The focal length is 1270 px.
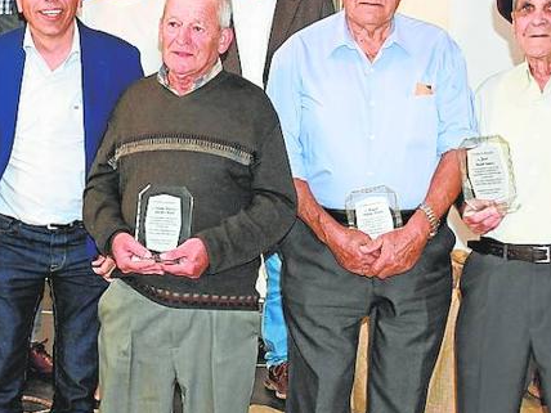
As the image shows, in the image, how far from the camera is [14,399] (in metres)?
3.42

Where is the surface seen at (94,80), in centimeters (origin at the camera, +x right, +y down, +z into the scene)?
(-48, -34, 336)

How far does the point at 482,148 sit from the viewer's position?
3165 millimetres

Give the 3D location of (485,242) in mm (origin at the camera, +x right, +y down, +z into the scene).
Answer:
(521, 90, 3307)

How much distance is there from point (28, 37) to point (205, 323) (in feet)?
2.97

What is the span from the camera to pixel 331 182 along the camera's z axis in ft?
10.9

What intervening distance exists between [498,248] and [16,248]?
48.6 inches

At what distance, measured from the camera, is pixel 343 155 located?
3.32m

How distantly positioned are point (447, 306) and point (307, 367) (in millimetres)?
397

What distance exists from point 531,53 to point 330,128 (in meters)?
0.52

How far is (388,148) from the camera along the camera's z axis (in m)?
3.31

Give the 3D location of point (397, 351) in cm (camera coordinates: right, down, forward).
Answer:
(31, 38, 337)

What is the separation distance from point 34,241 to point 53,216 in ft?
0.27

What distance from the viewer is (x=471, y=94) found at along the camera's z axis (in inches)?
134

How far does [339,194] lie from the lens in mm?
3330

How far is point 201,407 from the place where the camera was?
324 centimetres

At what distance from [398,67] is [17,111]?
1.00m

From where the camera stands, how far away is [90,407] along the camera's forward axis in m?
3.48
